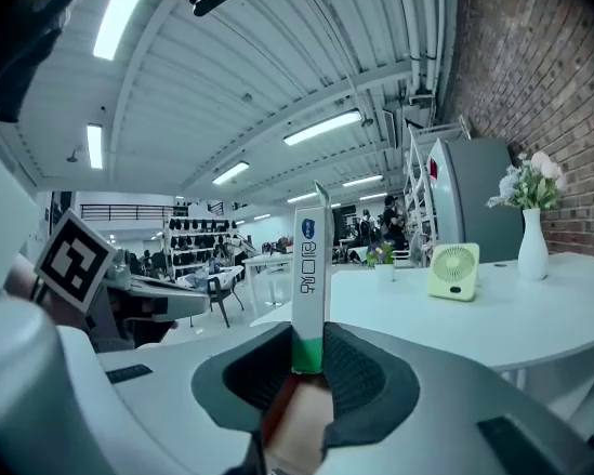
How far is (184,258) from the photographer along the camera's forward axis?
359.3 centimetres

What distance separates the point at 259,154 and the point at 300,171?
1.20 meters

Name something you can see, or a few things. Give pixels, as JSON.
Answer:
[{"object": "packet", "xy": [309, 287]}]

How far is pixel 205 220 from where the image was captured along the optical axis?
13.830 feet

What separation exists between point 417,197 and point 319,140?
6.930ft

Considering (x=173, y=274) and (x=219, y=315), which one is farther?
(x=173, y=274)

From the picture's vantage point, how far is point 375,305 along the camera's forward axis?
356 millimetres

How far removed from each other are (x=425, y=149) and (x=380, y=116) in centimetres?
141.9

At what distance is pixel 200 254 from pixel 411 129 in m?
4.82

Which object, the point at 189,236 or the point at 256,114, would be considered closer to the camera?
the point at 256,114

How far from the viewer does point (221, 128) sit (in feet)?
7.55

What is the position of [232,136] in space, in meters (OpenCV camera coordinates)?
(-1.154, -1.772, 2.572)

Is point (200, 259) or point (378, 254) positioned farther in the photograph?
point (200, 259)

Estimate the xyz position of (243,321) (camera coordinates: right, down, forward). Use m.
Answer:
(-0.679, 1.057, 1.885)

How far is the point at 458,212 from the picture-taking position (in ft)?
2.57

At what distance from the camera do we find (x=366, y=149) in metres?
3.19

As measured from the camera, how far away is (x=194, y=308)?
17.1 centimetres

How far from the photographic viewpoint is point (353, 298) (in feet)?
1.41
